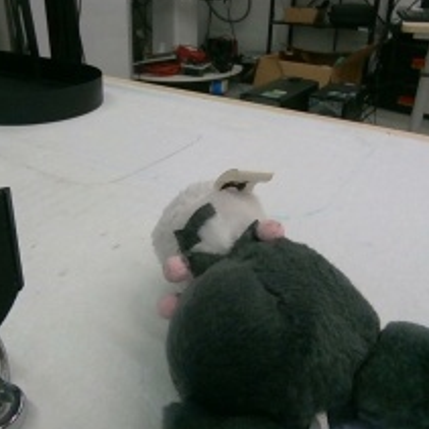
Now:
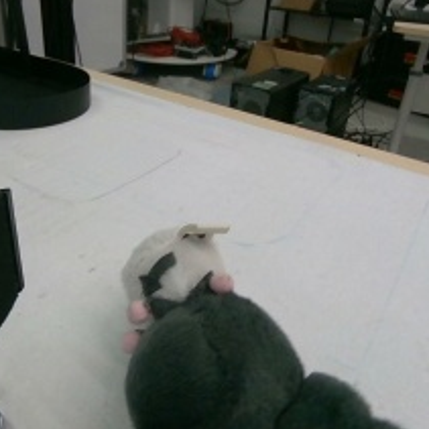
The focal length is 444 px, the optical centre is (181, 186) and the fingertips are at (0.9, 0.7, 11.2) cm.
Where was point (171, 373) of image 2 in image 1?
[225, 323]
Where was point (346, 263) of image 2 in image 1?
[394, 231]
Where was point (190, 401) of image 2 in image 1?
[250, 353]
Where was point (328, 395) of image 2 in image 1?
[416, 342]
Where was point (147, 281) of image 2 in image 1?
[184, 235]
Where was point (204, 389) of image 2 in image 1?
[267, 337]
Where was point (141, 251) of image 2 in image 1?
[173, 207]
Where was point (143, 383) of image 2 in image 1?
[190, 339]
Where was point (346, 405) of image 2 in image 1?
out of view
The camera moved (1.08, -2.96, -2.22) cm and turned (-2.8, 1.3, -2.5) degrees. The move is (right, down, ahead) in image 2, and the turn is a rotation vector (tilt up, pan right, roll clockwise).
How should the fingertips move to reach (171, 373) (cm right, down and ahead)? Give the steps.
In image 1: (225, 323)
Lens distortion: small
Without the rotation = (225, 323) rotated by (2.8, -1.3, 2.5) degrees = (209, 301)
Shift in y = 301 - 373 = -72 px
Pixels from centre = 301 - 186 = 115 px
Depth = (focal length * move down - pixels from centre * move ahead) / shift = (444 * (-2.96) - 115 * (-2.22)) / (-72) = (-1314.24 - (-255.3)) / (-72) = -1058.94 / (-72) = 14.7 cm
Right of the camera = (x - centre x) * depth / focal length = (171 - 181) * 14.7 / 444 = -0.3 cm
Down from the camera = (y - centre y) * depth / focal length = (373 - 186) * 14.7 / 444 = 6.2 cm
Offset = (right, down, depth) - fingertips = (-0.3, 6.2, 14.7) - (0.9, 0.7, 11.2) = (-1.2, 5.5, 3.5) cm
If I closed now, would that point be between the fingertips? no
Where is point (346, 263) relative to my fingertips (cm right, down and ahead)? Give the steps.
In image 1: (394, 231)
Lens distortion: small
Without the rotation = (394, 231) rotated by (2.8, -1.3, 2.5) degrees = (379, 218)
Shift in y = 218 - 263 = -45 px
Pixels from centre = 218 - 186 = 32 px
Depth = (focal length * move down - pixels from centre * move ahead) / shift = (444 * (-2.96) - 32 * (-2.22)) / (-45) = (-1314.24 - (-71.04)) / (-45) = -1243.2 / (-45) = 27.6 cm
Right of the camera = (x - centre x) * depth / focal length = (346 - 181) * 27.6 / 444 = 10.3 cm
Down from the camera = (y - centre y) * depth / focal length = (263 - 186) * 27.6 / 444 = 4.8 cm
Offset = (right, down, depth) - fingertips = (10.3, 4.8, 27.6) - (0.9, 0.7, 11.2) = (9.4, 4.1, 16.4) cm
If I closed now, would that point be between the fingertips? no
